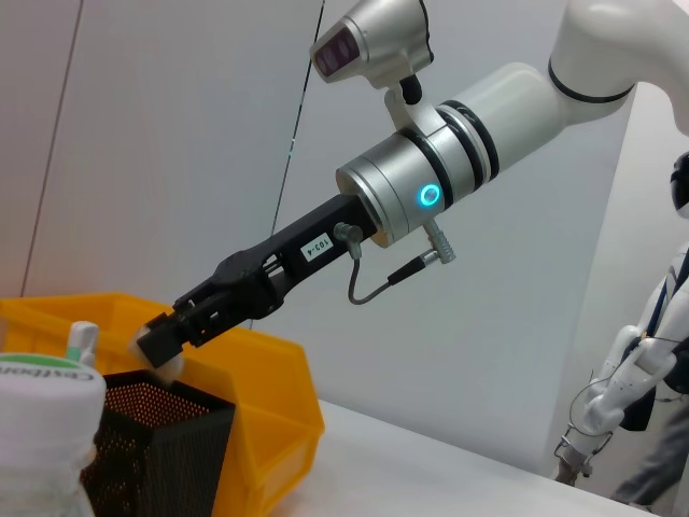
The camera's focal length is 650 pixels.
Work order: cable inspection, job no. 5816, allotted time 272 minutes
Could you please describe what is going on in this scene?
A white and silver robot arm with a black gripper reaches down towards the items on a white surface. Near the gripper are a black mesh container, an orange-yellow bin and a white-capped container. Plain pale panels stand behind, and part of another white arm can be seen on the right.

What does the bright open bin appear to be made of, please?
Plastic

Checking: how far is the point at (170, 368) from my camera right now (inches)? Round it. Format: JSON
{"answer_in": 17}

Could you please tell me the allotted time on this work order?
The allotted time is 272 minutes.

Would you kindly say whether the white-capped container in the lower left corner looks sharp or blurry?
Somewhat blurry

